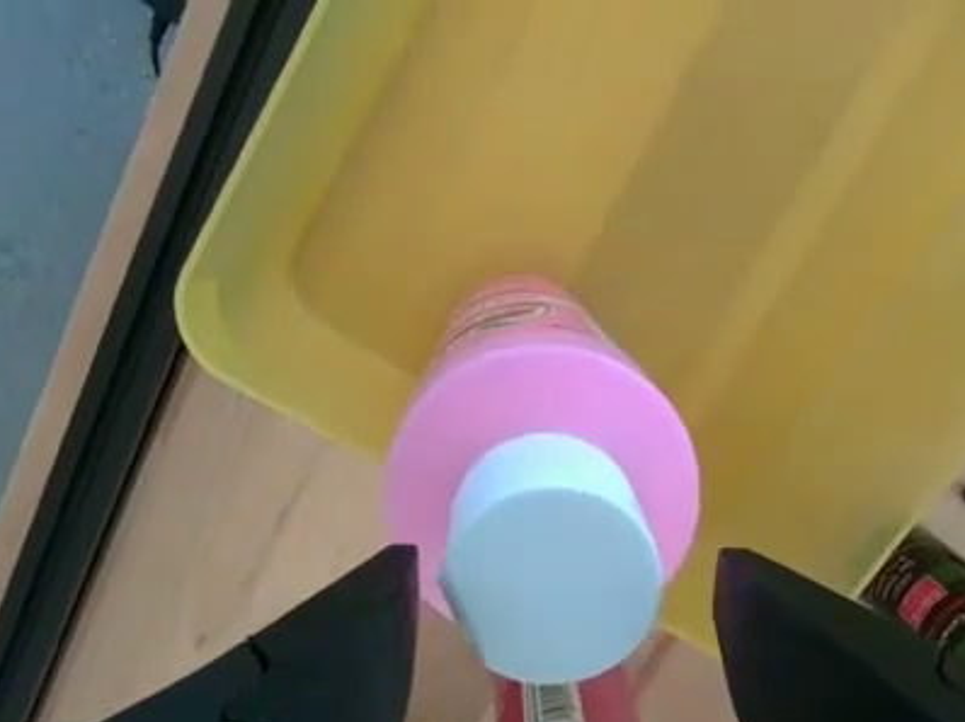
The true width of the white cap at 554,556 is 25 millimetres.
